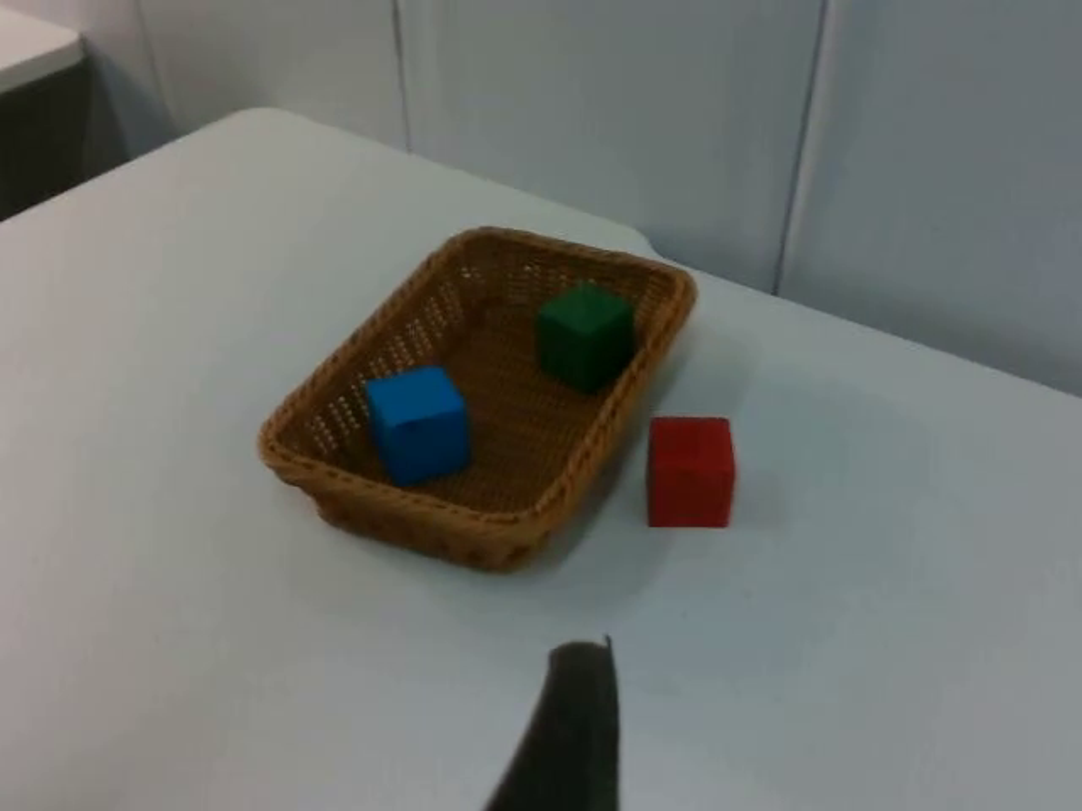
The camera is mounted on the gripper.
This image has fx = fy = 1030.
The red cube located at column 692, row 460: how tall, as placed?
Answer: 5.1 cm.
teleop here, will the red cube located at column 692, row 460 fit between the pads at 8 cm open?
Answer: Yes.
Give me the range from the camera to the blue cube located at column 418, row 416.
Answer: 61.6 cm.
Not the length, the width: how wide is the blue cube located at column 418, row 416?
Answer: 6.3 cm.
